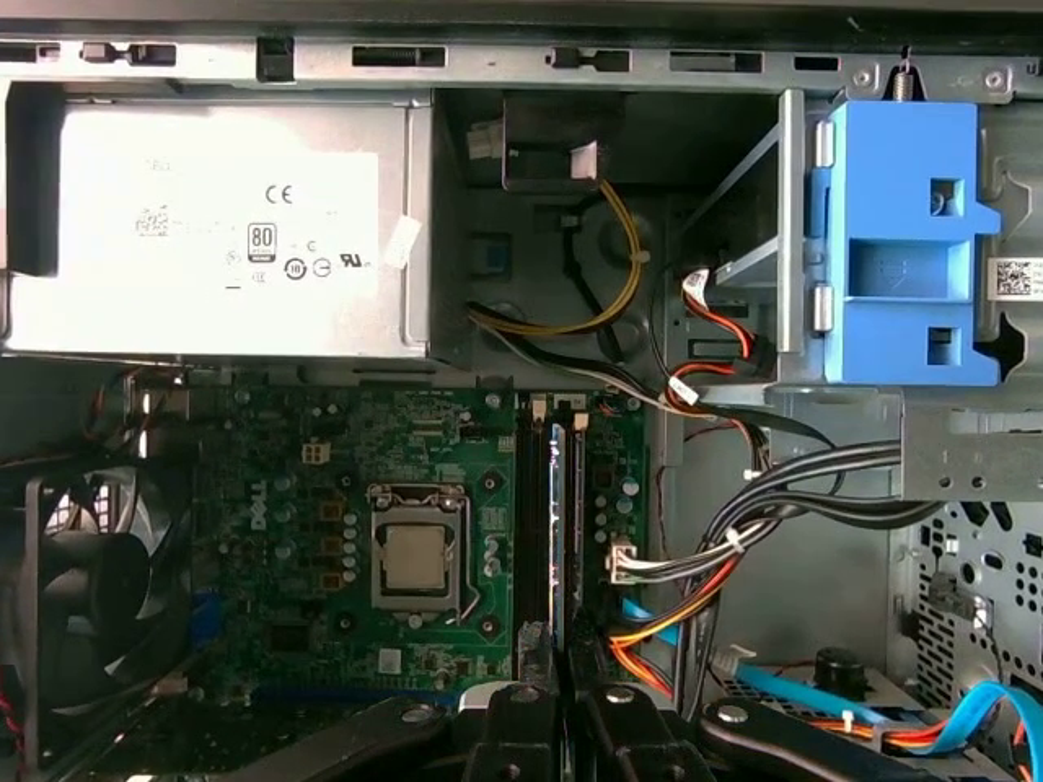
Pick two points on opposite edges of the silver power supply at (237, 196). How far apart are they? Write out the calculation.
Physical size: about 7.8 cm
Edges: (233, 353), (240, 98)
Apparent size = sqrt((240 - 233)^2 + (353 - 98)^2) = 255 px
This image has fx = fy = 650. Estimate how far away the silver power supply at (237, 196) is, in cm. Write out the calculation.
Distance = focal length * physical size / apparent size = 650 * 7.8 / 255 = 19.9 cm
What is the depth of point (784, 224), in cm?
18.9
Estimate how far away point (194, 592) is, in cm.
33.3
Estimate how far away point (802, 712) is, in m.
0.298
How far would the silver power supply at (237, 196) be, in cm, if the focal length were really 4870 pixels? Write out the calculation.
Distance = focal length * physical size / apparent size = 4870 * 7.8 / 255 = 149.0 cm
